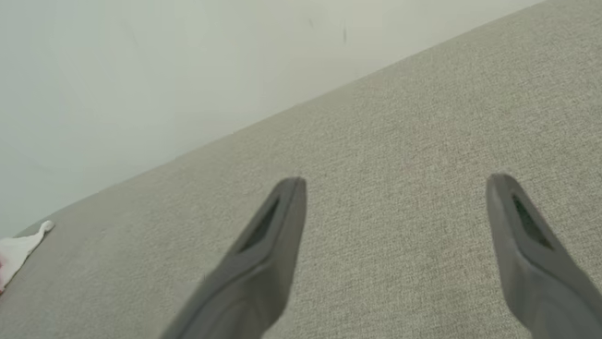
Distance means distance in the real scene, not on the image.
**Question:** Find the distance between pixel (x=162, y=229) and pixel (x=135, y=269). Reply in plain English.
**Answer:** Approximately 42 millimetres.

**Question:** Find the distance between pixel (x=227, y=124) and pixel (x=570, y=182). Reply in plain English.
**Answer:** Approximately 603 millimetres.

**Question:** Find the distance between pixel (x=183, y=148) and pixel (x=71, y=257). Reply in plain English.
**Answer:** Approximately 340 millimetres.

